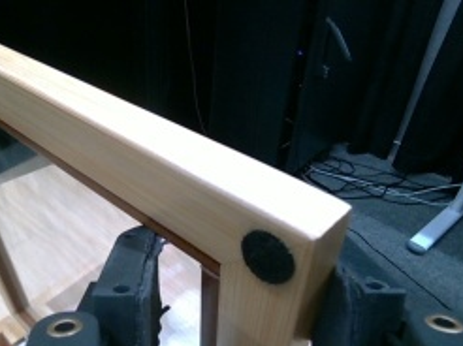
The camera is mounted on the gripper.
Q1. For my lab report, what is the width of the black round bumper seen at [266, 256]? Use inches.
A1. roughly 0.4 in

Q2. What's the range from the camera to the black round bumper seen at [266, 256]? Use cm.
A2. 7.2 cm or so.

